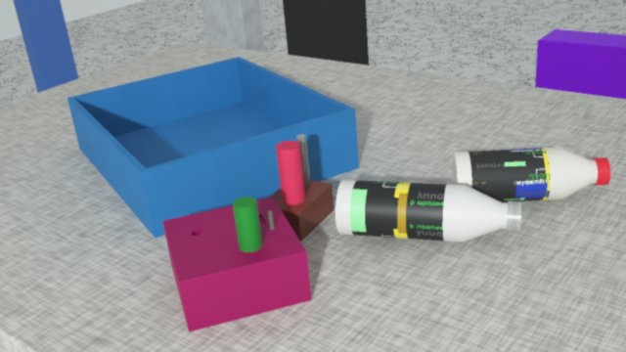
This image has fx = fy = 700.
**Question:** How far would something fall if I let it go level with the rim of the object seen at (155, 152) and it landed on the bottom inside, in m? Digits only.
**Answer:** 0.073

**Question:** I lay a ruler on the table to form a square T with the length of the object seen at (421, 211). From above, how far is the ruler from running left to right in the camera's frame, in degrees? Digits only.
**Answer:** 72

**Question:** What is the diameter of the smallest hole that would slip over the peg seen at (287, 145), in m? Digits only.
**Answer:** 0.025

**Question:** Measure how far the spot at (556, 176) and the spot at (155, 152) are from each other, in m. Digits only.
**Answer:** 0.535

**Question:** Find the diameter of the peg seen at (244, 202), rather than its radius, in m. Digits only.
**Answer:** 0.021

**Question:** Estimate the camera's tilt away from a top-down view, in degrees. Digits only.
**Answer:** 65

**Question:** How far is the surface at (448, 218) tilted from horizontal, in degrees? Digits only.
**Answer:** 72

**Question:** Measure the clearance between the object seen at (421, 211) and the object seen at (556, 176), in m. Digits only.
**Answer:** 0.023

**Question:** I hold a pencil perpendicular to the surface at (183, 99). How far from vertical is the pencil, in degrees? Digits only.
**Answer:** 90

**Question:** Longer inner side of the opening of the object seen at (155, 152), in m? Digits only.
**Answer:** 0.314

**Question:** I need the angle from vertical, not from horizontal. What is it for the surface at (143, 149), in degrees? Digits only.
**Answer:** 90

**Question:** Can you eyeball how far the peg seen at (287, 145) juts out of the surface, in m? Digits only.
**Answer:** 0.063

